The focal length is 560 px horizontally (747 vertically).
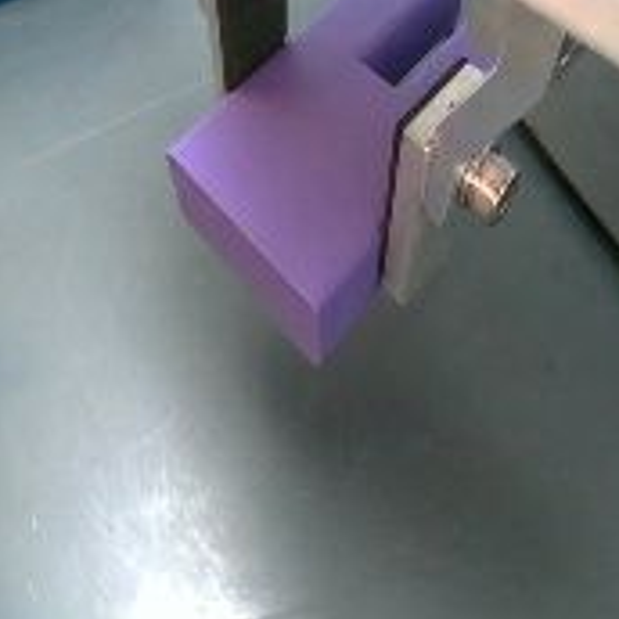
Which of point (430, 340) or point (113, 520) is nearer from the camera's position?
point (113, 520)

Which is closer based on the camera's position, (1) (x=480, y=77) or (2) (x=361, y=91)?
(1) (x=480, y=77)

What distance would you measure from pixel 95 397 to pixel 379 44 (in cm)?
12.9

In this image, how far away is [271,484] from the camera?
0.608 feet

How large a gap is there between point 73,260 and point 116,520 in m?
0.081

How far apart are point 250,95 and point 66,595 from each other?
0.124 metres

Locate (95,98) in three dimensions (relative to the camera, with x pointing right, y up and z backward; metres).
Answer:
(-0.098, 0.072, -0.251)

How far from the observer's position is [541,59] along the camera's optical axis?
0.095m

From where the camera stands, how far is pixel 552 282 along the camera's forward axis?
0.221 meters

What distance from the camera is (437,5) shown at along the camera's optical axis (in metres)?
0.170

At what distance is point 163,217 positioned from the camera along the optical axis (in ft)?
0.742

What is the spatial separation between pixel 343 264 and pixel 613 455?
5.02 inches

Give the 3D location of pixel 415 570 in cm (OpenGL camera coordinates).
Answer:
(3.3, -6.1, -17.7)

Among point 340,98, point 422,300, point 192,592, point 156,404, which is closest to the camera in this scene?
point 340,98

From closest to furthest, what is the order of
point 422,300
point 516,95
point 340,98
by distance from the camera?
point 516,95 < point 340,98 < point 422,300

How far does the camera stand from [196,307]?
0.210 m

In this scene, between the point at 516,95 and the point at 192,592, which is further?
the point at 192,592

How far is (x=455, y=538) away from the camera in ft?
0.594

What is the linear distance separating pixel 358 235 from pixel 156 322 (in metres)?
0.106

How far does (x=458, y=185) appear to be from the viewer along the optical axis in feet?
0.371

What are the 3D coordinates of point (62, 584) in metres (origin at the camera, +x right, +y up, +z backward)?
(-0.075, -0.063, -0.170)

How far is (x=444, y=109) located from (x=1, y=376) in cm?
16.8

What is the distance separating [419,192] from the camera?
0.370 feet
